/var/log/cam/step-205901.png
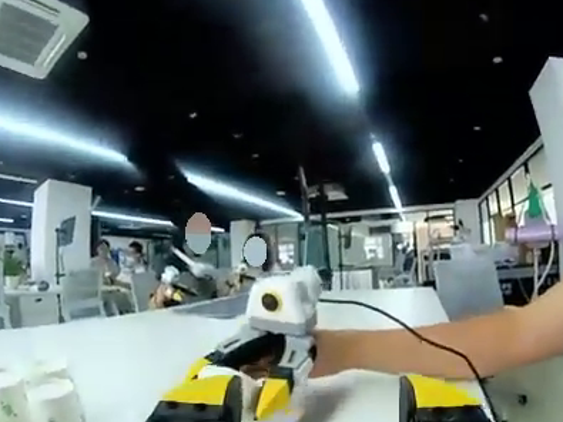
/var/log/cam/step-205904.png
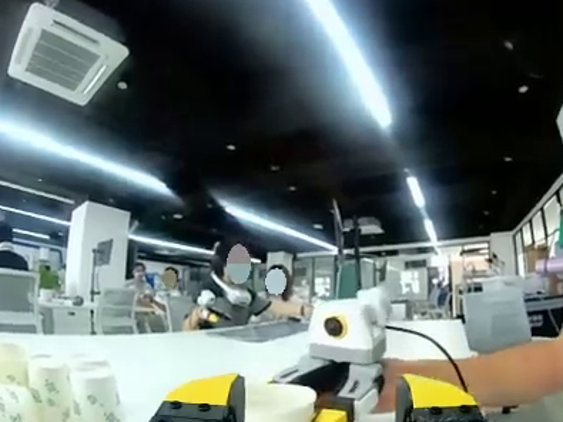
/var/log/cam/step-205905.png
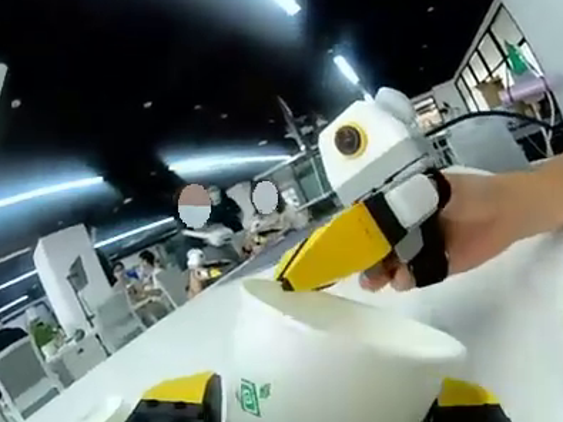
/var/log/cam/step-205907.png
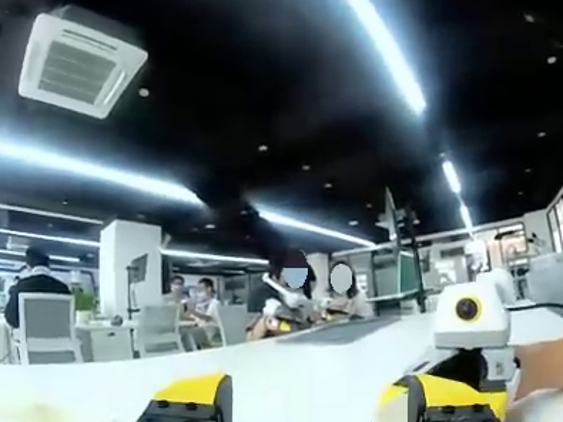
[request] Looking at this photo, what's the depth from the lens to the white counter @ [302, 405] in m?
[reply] 0.40 m
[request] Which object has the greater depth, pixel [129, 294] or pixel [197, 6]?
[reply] pixel [129, 294]
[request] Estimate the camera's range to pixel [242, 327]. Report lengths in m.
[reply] 1.69 m
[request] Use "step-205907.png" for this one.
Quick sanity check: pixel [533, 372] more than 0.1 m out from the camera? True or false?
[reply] true
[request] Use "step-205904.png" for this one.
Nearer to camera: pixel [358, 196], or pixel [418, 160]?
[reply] pixel [418, 160]
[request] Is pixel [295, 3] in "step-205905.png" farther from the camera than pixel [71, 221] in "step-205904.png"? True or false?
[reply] false
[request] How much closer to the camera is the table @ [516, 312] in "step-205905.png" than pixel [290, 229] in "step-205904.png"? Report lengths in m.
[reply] 5.85 m
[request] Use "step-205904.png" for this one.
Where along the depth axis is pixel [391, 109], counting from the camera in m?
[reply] 2.84 m
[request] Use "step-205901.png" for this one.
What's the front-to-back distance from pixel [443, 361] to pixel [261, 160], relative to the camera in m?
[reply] 4.44 m
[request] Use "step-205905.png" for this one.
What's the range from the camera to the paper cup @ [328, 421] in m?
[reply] 0.07 m
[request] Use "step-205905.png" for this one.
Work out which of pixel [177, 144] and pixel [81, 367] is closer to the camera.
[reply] pixel [81, 367]
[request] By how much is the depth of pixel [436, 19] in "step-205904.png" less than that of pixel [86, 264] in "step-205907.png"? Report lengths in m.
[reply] 4.20 m
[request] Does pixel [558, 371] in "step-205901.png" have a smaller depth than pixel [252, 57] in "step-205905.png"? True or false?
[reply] true
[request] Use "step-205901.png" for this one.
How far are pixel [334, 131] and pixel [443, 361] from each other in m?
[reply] 3.82 m
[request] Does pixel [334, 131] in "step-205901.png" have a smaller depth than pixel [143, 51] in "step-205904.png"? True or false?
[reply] false
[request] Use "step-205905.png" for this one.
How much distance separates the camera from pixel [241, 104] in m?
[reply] 4.16 m
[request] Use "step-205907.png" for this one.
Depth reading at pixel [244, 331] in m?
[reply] 1.68 m
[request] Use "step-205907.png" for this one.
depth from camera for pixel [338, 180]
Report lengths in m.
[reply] 4.39 m
